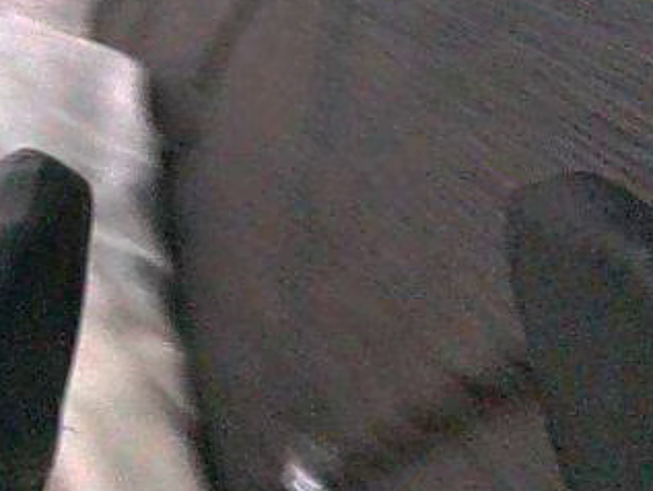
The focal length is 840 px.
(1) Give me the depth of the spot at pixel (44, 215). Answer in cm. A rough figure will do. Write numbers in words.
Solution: Eight centimetres
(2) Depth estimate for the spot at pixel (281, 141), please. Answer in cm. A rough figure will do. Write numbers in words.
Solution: Thirty-one centimetres
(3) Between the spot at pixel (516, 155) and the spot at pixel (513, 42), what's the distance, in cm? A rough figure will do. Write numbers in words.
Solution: Three centimetres
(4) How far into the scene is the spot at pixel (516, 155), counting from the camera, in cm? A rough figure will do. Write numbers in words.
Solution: Eighteen centimetres
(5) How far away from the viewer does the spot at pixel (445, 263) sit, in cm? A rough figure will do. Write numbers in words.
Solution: Nineteen centimetres
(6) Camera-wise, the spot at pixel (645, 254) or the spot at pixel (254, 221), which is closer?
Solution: The spot at pixel (645, 254)
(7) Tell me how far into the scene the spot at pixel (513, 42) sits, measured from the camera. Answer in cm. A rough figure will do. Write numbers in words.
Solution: Nineteen centimetres
